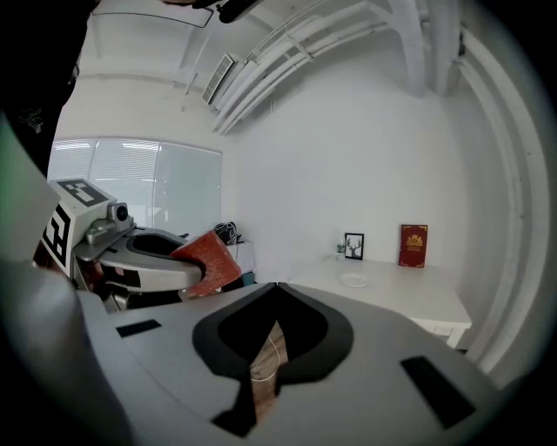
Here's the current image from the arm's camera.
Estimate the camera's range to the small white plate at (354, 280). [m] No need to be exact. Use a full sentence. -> The camera is separated from the small white plate at (354, 280) by 0.60 m.
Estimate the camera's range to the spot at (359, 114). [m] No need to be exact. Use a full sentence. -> The camera is separated from the spot at (359, 114) by 0.83 m.
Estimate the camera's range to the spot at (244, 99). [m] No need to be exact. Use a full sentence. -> The camera is separated from the spot at (244, 99) by 1.37 m.
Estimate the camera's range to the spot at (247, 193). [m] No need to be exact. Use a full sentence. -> The camera is separated from the spot at (247, 193) by 1.95 m.
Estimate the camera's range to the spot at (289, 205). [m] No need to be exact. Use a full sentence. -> The camera is separated from the spot at (289, 205) by 1.39 m.
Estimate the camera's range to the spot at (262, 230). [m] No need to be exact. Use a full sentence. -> The camera is separated from the spot at (262, 230) by 1.70 m.
